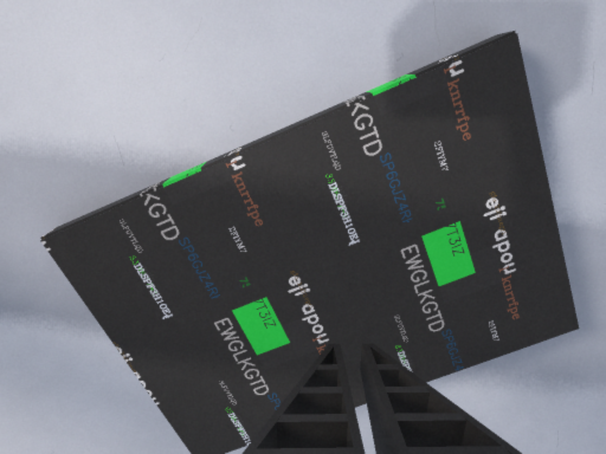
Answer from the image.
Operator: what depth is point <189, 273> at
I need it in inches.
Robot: 6.2 in.
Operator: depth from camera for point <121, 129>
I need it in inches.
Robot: 5.9 in.
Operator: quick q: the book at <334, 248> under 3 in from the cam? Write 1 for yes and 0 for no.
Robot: 0
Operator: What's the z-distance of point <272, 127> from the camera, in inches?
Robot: 6.0 in.
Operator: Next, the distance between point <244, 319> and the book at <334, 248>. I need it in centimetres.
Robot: 4.8 cm.
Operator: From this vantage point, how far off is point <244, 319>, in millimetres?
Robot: 165 mm.
